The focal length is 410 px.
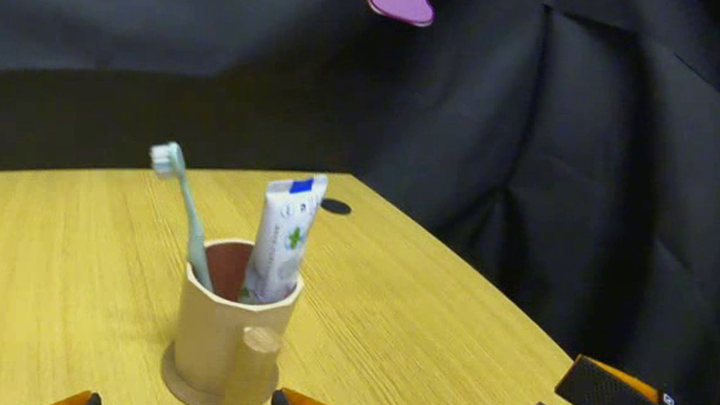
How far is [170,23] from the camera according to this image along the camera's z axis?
1.356ft

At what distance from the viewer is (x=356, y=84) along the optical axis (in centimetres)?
66.4

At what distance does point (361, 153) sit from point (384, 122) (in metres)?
0.081

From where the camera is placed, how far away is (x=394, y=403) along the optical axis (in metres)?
0.306

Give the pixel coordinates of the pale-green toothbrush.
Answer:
(198,251)

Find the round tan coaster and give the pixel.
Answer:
(181, 391)

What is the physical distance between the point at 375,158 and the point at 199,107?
0.353 m

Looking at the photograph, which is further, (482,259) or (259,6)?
(482,259)

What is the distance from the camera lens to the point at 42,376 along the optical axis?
0.187 meters

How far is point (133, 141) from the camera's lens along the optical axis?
485 millimetres

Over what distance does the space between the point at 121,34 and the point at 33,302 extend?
0.365 m

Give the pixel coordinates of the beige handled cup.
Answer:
[227, 338]

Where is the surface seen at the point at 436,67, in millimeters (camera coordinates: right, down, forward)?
(175, -295, 753)

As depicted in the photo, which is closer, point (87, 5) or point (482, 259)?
point (87, 5)

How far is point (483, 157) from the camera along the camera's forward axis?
862 millimetres

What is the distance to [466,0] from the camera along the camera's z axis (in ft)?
2.327

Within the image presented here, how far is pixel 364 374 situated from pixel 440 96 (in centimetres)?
63.3

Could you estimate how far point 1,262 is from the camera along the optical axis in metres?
0.262

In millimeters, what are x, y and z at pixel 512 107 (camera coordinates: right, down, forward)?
(364, -237, 837)

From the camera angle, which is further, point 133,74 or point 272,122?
point 272,122
